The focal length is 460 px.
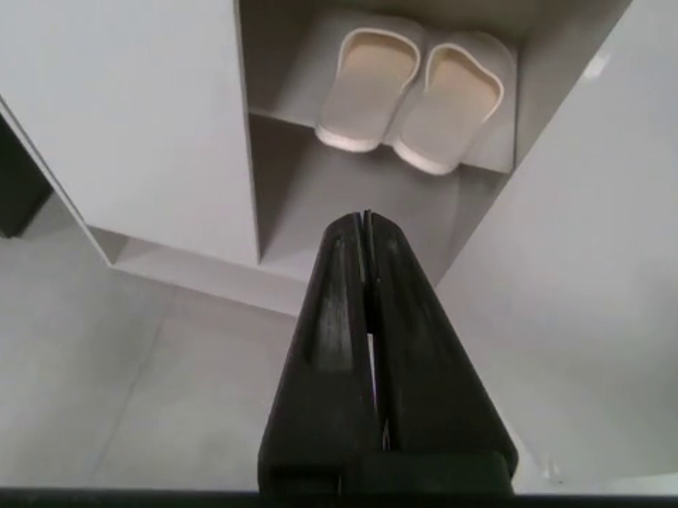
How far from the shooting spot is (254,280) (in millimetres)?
779

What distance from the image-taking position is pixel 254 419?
0.70 m

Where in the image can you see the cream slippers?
(448, 110)

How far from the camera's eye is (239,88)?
1.399 feet

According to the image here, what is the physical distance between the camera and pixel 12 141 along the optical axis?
0.74 metres

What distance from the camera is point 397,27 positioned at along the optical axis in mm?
538
